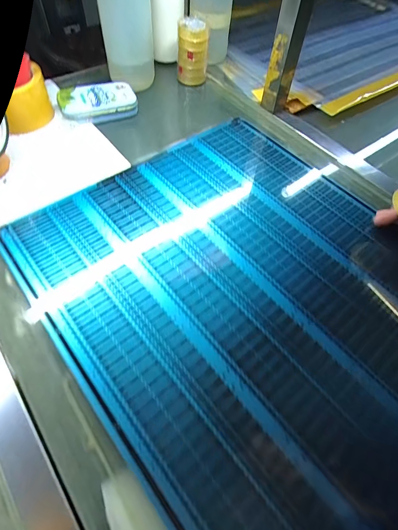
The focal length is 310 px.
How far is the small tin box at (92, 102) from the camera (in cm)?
46.6
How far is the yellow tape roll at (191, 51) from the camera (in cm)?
50.3
